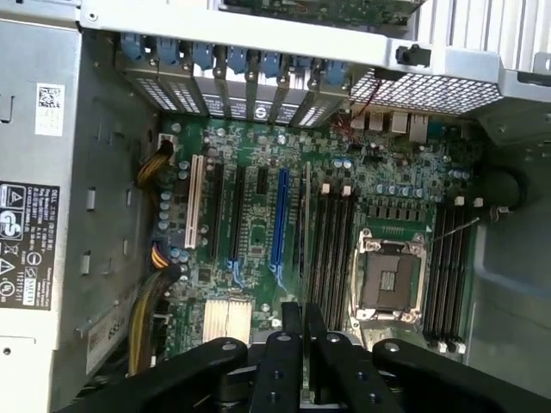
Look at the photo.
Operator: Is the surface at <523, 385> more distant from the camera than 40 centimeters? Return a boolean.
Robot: false
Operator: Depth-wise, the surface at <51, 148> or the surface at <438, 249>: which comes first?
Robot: the surface at <51, 148>
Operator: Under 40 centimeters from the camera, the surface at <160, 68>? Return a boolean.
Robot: true
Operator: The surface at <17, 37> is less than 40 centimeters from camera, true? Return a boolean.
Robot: true
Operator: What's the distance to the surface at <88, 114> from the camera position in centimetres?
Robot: about 18.4 centimeters
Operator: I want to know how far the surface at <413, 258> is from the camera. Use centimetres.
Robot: about 34.3 centimeters
